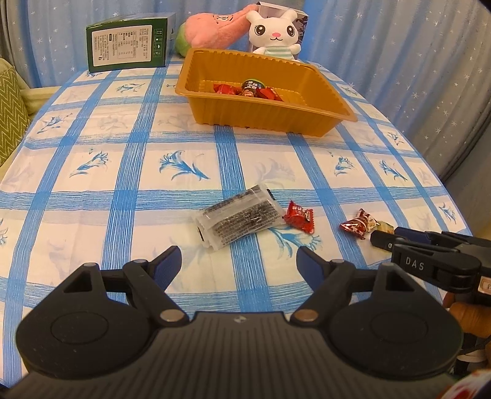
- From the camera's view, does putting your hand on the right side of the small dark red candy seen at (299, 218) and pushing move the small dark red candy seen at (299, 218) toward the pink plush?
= yes
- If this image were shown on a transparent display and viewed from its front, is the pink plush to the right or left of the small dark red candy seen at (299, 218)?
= left
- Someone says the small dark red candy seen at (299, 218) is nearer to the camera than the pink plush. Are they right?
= yes
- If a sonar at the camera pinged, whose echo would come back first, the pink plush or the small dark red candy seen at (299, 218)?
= the small dark red candy
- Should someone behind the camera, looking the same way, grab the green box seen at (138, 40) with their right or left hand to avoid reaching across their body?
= left
